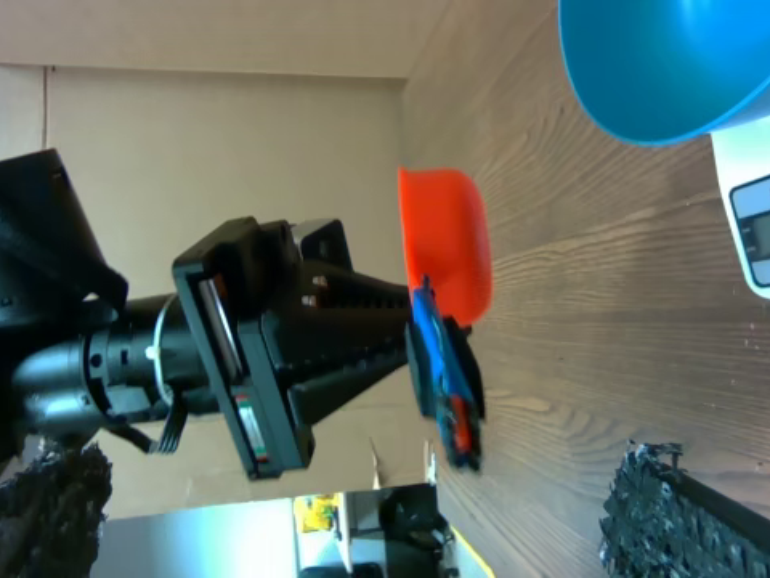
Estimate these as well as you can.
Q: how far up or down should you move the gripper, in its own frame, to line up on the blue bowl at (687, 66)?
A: Up 63 mm.
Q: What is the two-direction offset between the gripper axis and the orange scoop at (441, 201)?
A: Right 26 mm, up 23 mm.
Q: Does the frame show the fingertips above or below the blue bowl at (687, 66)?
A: Below.
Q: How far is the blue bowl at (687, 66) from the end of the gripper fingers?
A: 290 mm.
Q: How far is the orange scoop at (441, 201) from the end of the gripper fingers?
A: 109 mm.
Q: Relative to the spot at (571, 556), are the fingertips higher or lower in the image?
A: Higher.
